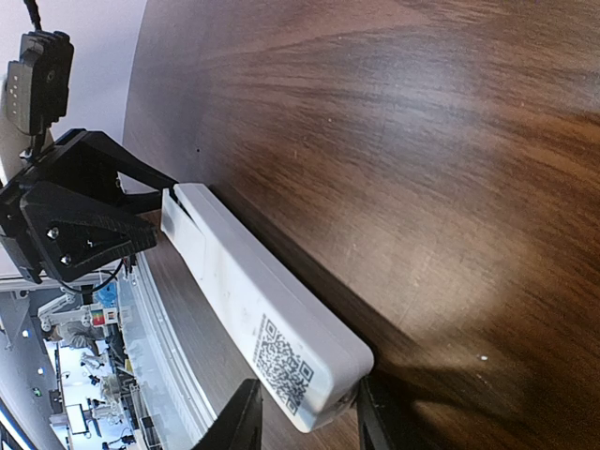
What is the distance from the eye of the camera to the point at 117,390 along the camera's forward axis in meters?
2.646

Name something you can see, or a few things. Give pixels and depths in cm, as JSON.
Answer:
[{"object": "remote control", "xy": [254, 310], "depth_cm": 10.7}]

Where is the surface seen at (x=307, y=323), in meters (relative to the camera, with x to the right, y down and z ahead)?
(0.001, 0.031, 0.094)

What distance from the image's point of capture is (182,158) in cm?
23.0

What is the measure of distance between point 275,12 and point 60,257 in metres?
0.178

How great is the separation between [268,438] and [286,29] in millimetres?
211

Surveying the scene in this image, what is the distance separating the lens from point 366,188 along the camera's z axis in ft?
0.307

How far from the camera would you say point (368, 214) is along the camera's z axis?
9.3cm

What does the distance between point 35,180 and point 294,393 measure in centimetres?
17.4

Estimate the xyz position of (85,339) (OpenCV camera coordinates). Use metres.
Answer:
(-2.390, 1.276, 2.744)

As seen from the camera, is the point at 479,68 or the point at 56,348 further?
the point at 56,348

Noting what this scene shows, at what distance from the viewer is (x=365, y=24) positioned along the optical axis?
0.088 meters

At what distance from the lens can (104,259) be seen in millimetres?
162

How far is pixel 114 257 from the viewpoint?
0.536 feet

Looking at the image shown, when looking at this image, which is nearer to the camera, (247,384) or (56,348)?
(247,384)

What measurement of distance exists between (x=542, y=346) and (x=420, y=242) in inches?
1.64

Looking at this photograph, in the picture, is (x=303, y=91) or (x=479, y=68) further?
(x=303, y=91)

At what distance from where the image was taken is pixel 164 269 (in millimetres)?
295
